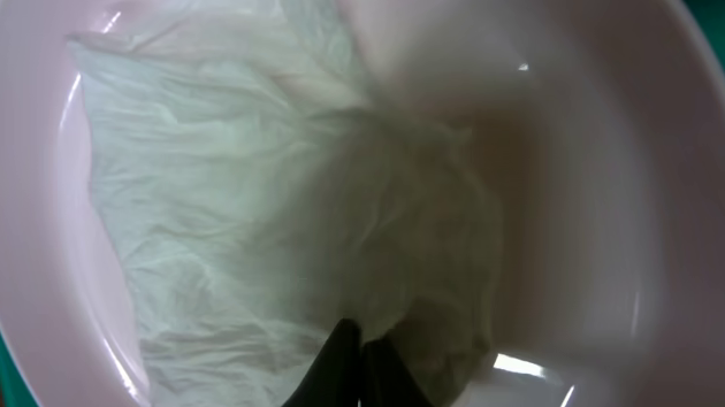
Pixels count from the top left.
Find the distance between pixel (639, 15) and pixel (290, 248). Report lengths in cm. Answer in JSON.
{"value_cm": 9.1}
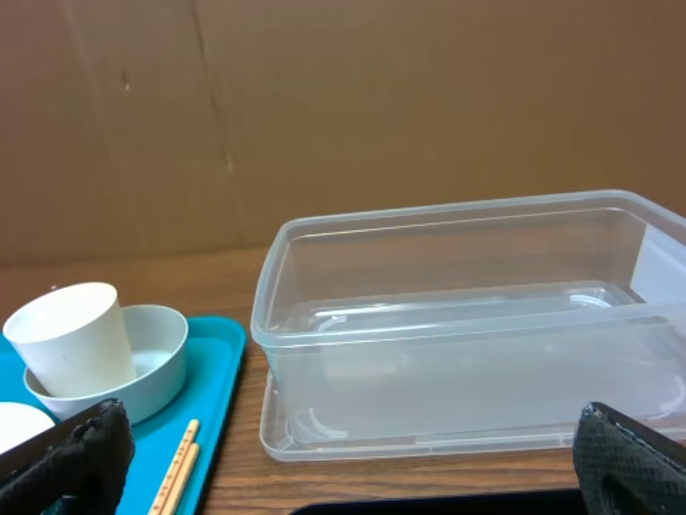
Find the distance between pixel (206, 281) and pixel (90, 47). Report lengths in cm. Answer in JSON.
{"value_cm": 30.4}
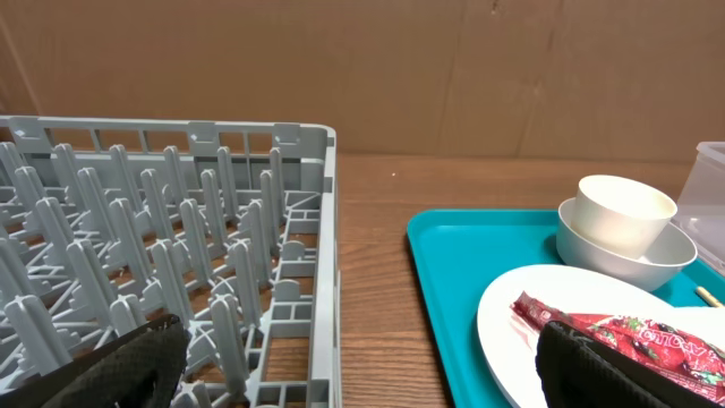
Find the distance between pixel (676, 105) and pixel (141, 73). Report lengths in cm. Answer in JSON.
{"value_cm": 85.7}
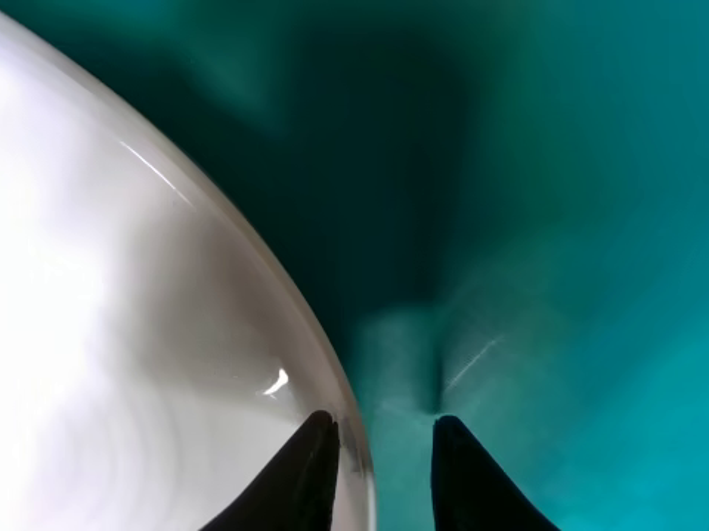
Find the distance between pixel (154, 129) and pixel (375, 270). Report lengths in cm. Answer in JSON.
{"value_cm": 4.4}
